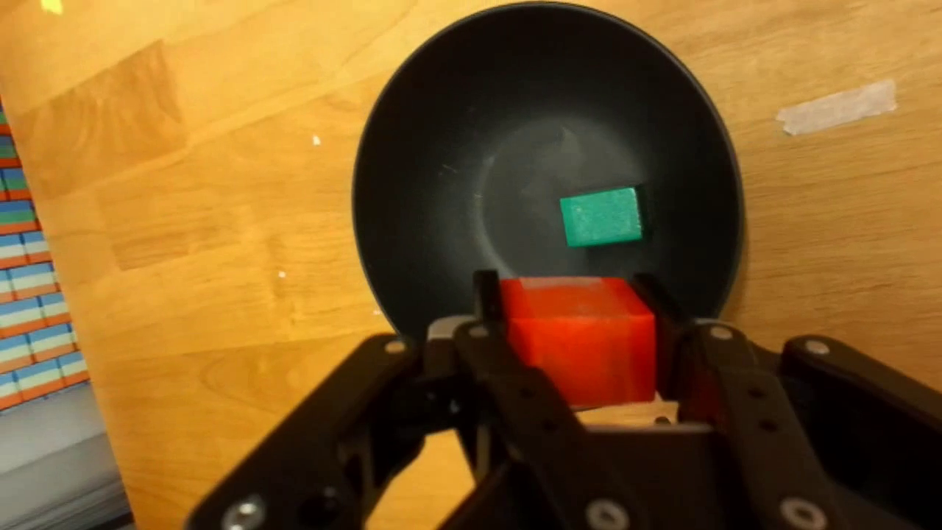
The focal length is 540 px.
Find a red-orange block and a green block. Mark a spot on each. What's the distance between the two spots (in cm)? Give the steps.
Red-orange block: pixel (589, 352), depth ≈ 13.4 cm
Green block: pixel (604, 218), depth ≈ 25.5 cm
Gap across the image ≈ 5.5 cm
Depth gap = 25.5 - 13.4 = 12.1 cm
Total distance = sqrt(gap across the image^2 + depth gap^2) = sqrt(5.5^2 + 12.1^2) = 13.3 cm
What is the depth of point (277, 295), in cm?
38.8
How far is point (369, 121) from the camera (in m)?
0.257
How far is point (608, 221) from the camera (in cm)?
25.4
